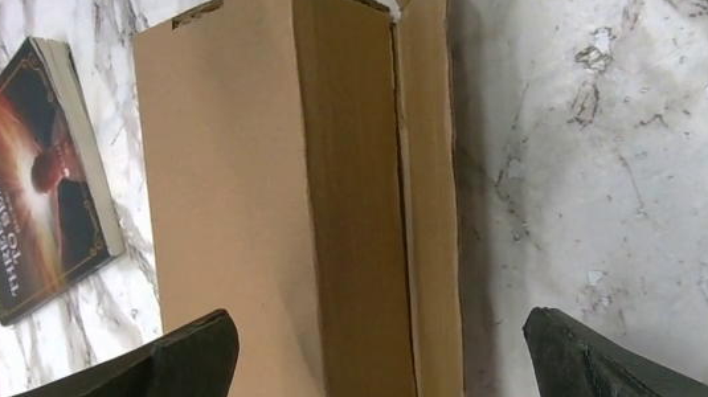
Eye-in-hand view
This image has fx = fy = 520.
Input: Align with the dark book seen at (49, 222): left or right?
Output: Left.
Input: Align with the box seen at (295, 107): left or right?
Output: Left.
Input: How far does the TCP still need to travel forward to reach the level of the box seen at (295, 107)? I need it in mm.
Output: About 54 mm.
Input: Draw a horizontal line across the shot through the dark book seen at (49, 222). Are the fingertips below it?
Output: Yes.
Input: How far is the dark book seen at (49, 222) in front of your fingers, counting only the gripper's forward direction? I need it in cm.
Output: About 16.7 cm.
